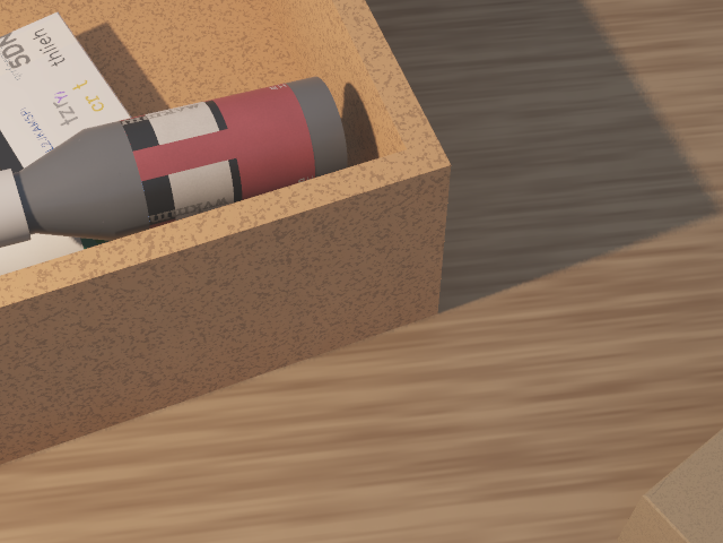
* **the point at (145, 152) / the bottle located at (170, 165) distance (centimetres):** 1
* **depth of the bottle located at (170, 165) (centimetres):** 45
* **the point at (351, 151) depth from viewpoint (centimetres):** 54
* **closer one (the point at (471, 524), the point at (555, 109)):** point at (471, 524)
